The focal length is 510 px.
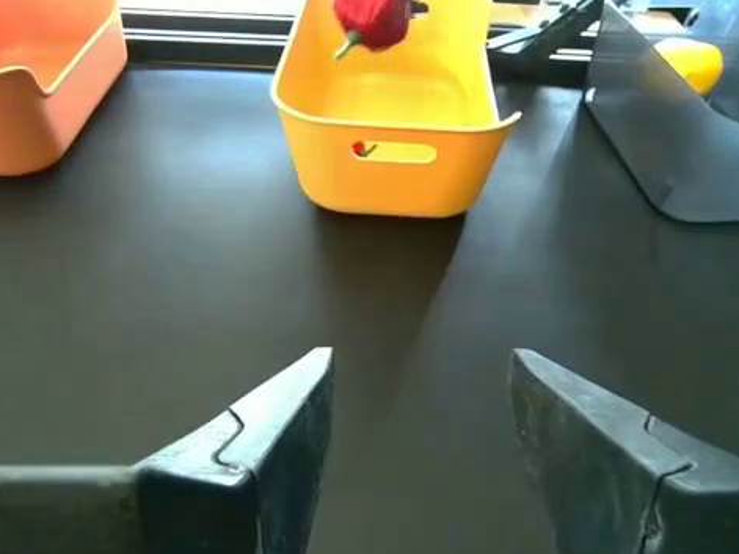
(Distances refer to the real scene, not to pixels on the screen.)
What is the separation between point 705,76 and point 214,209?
1.292 ft

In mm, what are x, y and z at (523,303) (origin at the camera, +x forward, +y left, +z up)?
(290, -88, -15)

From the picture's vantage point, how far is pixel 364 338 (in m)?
0.271

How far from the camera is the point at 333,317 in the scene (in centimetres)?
27.9

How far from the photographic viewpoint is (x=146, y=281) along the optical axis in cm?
29.2

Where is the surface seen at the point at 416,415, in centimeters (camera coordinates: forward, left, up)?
(24.3, -2.3, -6.6)

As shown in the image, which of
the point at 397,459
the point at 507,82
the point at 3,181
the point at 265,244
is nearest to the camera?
the point at 397,459

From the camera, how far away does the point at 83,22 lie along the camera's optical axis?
1.433 ft

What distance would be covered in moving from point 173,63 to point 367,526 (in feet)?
1.394

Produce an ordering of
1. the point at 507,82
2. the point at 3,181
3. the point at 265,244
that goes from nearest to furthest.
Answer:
the point at 265,244, the point at 3,181, the point at 507,82

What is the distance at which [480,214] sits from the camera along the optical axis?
0.339m

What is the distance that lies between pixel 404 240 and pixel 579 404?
0.246m

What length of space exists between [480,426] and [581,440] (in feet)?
0.569

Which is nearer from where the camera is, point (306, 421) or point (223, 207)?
point (306, 421)

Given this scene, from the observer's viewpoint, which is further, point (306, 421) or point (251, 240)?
point (251, 240)

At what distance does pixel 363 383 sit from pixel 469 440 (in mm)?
58

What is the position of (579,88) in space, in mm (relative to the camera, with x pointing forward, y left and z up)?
(454, -190, 170)

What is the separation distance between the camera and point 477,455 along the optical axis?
0.755ft

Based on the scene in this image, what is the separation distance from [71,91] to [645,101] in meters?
0.394

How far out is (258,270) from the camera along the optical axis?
0.985 feet

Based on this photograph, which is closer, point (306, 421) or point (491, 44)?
point (306, 421)

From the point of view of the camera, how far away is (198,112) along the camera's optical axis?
0.407 m

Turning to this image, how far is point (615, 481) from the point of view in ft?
0.215
